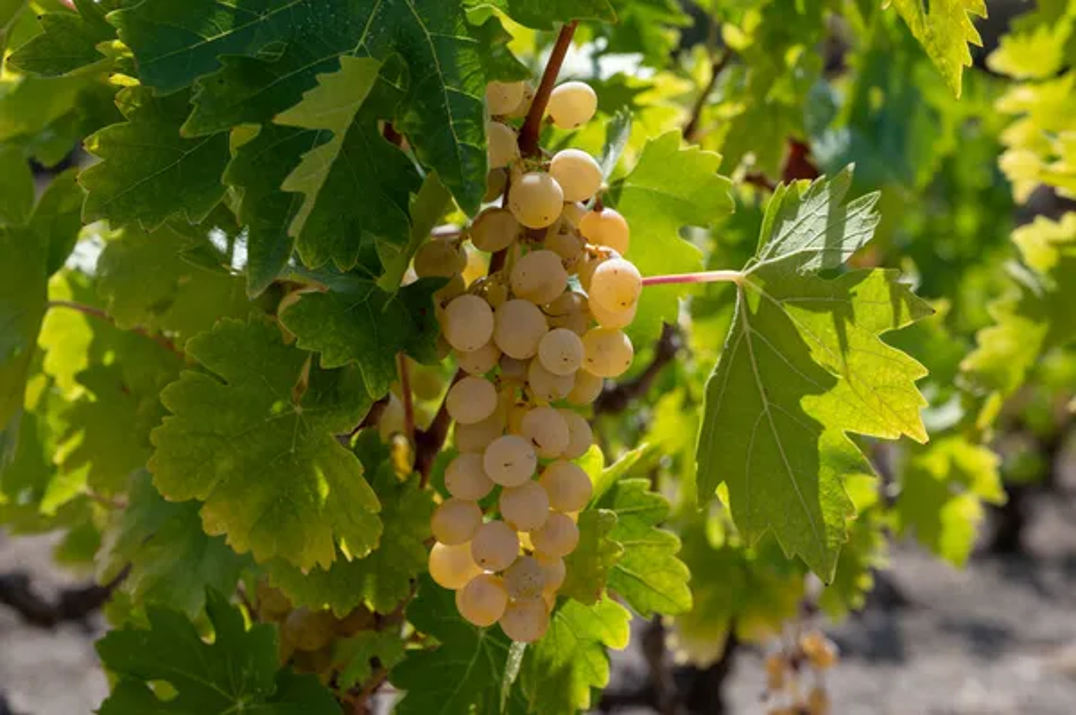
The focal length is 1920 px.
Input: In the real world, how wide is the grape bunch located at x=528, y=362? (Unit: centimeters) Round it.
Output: 5 centimeters.
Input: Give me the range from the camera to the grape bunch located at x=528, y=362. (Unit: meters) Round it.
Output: 0.61 meters.
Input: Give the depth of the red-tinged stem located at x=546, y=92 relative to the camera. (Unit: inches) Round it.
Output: 24 inches.
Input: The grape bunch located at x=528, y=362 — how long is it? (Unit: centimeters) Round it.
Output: 17 centimeters.
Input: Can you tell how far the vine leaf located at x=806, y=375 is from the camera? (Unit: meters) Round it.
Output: 0.63 meters.
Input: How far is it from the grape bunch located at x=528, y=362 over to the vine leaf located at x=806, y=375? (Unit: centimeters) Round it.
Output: 9 centimeters.
